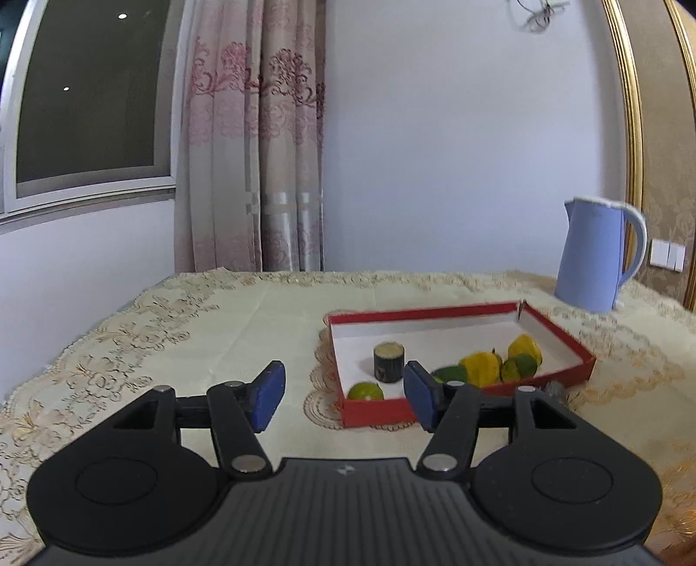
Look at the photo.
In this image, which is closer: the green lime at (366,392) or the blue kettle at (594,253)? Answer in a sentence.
Of the blue kettle at (594,253) and the green lime at (366,392), the one nearer the lens is the green lime.
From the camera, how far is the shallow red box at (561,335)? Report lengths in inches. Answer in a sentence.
Judging by eye, the shallow red box at (561,335) is 14.9 inches from the camera.
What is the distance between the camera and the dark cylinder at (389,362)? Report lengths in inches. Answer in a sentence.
Judging by eye, the dark cylinder at (389,362) is 13.2 inches from the camera.
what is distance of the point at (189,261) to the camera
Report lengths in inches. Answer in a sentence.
The scene depth at the point at (189,261) is 36.7 inches.
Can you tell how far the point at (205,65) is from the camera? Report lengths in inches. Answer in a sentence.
The scene depth at the point at (205,65) is 29.0 inches.
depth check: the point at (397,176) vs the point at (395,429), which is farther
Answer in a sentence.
Of the point at (397,176) and the point at (395,429), the one farther from the camera is the point at (397,176).
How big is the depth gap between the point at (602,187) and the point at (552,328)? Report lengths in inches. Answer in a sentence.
Relative to the camera, the point at (602,187) is deeper than the point at (552,328) by 19.0 inches.
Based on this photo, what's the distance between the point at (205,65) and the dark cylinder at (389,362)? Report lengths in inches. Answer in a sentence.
Taking depth into account, the point at (205,65) and the dark cylinder at (389,362) are 38.2 inches apart.
